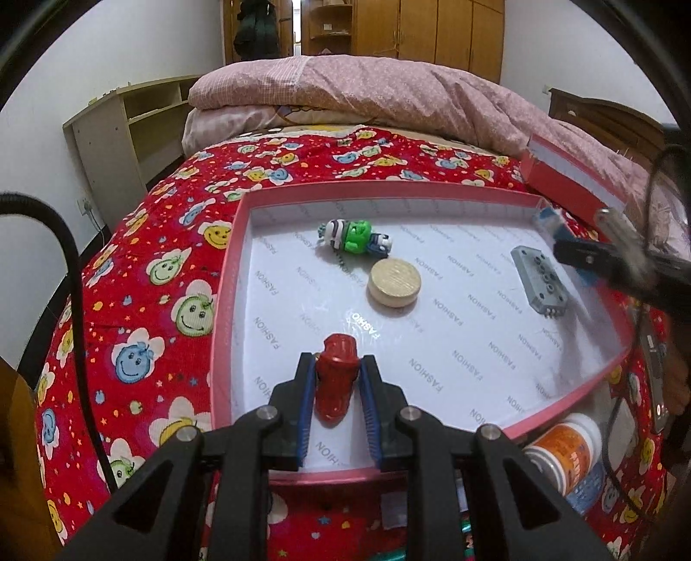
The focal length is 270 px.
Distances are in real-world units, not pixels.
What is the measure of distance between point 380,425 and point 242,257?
12.4cm

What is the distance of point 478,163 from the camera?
0.364 m

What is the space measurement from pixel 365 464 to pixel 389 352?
0.059 metres

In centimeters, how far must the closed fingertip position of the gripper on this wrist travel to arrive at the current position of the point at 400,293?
5.3

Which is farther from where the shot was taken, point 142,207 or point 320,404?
point 142,207

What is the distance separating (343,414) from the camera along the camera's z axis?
0.375 feet

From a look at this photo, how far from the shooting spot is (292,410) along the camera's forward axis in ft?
0.273

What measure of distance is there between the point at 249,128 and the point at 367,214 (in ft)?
1.780

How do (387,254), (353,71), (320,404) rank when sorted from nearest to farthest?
(320,404) < (387,254) < (353,71)

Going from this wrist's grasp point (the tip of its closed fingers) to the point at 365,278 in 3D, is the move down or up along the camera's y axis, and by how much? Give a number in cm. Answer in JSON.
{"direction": "up", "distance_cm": 4.5}

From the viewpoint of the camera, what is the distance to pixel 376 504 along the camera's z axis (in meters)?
0.091

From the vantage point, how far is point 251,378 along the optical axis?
0.124 metres

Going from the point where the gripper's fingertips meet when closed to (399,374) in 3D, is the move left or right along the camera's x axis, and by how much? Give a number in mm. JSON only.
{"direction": "right", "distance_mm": 33}

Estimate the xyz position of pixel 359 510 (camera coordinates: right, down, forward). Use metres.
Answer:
(0.011, 0.097, 0.090)

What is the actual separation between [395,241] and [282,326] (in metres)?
0.102

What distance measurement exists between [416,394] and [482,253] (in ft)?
0.416

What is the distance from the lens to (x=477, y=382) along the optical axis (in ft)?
0.409

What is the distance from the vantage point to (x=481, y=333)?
0.142 meters

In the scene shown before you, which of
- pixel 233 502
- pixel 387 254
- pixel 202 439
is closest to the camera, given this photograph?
pixel 233 502

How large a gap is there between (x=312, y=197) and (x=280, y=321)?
0.093m

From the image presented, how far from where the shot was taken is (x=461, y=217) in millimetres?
204

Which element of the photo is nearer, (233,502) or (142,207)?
(233,502)

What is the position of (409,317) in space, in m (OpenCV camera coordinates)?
(0.043, 0.013, 0.148)

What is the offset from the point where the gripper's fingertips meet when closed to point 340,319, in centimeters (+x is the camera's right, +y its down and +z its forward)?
(0.4, -2.1, 1.6)

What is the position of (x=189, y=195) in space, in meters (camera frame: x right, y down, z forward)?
(-0.166, -0.114, 0.256)

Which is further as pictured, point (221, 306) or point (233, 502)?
point (221, 306)

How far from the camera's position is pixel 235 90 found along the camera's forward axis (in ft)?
1.567
